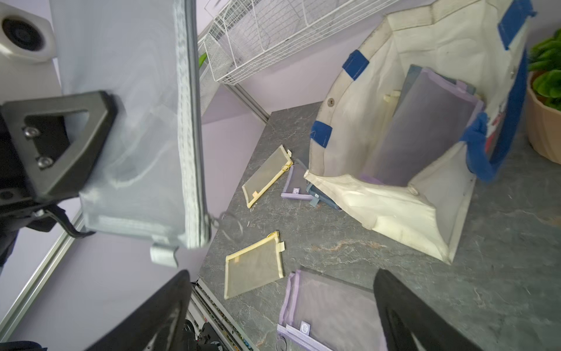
Q: The gripper should point straight at the canvas bag seen at (462, 38). How far must it move in each in-plane direction? No need to be exact.
A: Jog 25cm right and 12cm up.
Q: What's the approach-axis offset to the canvas bag seen at (462, 38) from the fingertips? No need to be exact.
A: The canvas bag seen at (462, 38): 27cm.
